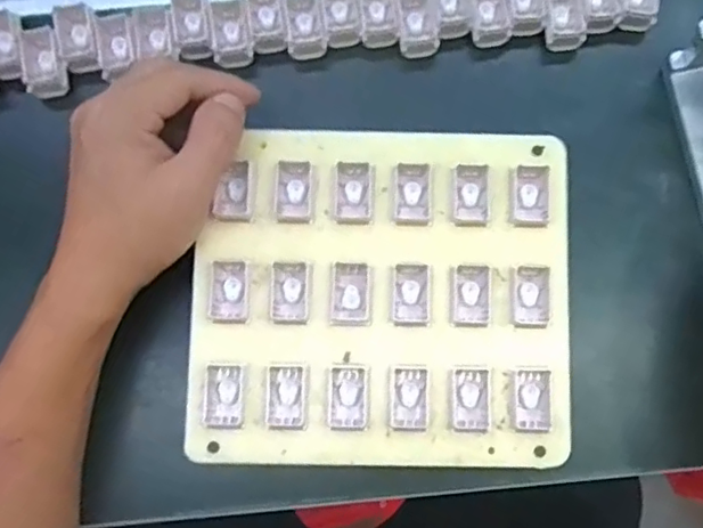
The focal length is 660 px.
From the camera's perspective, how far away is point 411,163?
1.197 ft

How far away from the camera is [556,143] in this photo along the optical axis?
14.40 inches

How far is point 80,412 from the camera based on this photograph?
0.340 meters

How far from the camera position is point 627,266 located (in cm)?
36.4

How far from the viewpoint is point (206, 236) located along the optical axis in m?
0.365

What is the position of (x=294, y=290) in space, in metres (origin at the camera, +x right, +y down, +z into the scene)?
(-0.030, 0.016, 0.360)

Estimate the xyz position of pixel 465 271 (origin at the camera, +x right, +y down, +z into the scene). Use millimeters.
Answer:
(62, 6, 353)

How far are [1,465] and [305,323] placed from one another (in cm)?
15.8

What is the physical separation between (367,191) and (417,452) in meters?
0.143

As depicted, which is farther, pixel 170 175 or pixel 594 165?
pixel 594 165

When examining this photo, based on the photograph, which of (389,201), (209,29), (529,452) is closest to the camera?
(529,452)

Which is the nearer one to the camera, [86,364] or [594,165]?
[86,364]

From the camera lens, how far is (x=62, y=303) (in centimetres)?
32.9

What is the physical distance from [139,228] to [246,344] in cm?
7.8

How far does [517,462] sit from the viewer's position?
1.062 ft

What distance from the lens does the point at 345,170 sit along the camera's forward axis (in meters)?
0.368

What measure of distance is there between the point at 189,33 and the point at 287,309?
175 mm

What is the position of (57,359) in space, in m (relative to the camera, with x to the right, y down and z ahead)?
(-0.140, 0.048, 0.326)

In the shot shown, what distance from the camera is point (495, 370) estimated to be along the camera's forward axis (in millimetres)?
335

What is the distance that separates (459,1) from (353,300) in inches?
7.61

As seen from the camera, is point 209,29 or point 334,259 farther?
point 209,29

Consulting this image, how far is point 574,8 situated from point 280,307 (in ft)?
0.813

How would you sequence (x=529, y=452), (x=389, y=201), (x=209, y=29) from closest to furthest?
(x=529, y=452), (x=389, y=201), (x=209, y=29)
